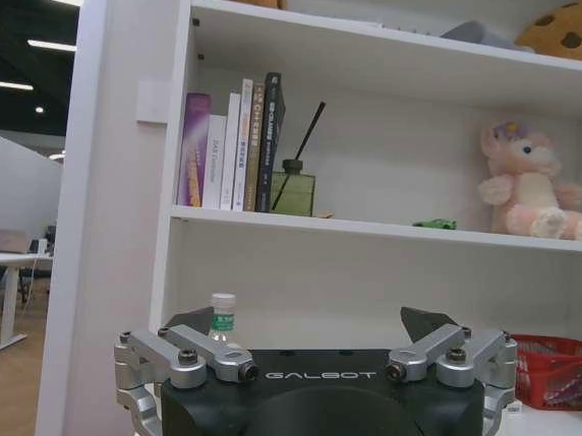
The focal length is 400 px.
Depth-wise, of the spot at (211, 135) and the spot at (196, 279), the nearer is the spot at (211, 135).
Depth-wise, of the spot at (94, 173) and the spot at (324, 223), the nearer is the spot at (324, 223).
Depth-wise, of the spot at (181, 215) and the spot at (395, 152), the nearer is the spot at (181, 215).
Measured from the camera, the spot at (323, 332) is 0.909 m away.
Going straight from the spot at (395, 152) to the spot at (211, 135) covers 0.459 m.
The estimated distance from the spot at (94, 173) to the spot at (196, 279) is 0.320 m.
